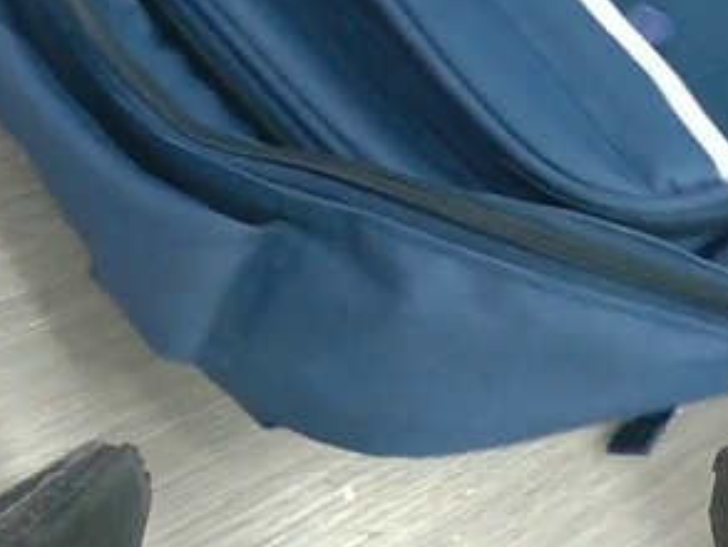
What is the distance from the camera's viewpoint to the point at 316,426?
0.826 ft

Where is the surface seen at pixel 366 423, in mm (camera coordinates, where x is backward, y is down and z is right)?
(-244, 38, 1)

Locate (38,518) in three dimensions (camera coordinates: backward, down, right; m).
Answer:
(-0.114, 0.028, -0.037)

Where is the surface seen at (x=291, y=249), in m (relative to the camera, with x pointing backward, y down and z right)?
(-0.234, -0.005, -0.017)

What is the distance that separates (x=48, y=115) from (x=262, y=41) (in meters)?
0.059

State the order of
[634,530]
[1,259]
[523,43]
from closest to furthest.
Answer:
[523,43] < [1,259] < [634,530]

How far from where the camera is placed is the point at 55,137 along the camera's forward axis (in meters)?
0.262

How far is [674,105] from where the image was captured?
10.09 inches

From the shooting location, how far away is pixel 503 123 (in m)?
0.244

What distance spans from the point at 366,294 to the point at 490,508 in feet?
0.572

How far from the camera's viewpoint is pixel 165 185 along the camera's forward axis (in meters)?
0.249

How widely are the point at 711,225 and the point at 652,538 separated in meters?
0.197

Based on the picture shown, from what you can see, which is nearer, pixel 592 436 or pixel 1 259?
pixel 1 259

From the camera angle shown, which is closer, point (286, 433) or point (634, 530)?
point (286, 433)

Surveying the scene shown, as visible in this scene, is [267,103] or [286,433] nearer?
[267,103]

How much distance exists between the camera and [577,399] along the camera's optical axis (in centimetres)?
24.1

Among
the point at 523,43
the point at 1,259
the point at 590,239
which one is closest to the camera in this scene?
the point at 590,239

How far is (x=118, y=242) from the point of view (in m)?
0.255

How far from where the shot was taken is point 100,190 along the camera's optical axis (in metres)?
0.254

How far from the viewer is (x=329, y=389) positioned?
244 mm

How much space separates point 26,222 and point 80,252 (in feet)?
0.064

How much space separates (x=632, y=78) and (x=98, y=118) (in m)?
0.140
